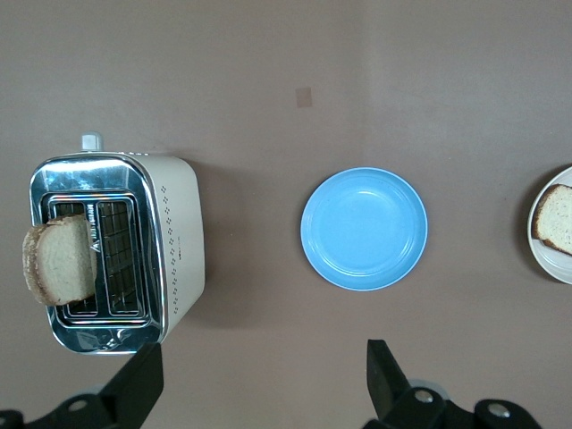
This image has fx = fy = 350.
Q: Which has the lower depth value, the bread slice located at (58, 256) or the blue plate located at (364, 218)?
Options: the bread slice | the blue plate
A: the bread slice
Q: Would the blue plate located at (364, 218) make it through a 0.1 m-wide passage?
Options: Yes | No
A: No
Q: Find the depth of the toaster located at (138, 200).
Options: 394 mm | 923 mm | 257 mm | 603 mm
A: 394 mm
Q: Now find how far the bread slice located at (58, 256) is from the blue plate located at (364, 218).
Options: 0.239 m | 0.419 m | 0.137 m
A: 0.419 m
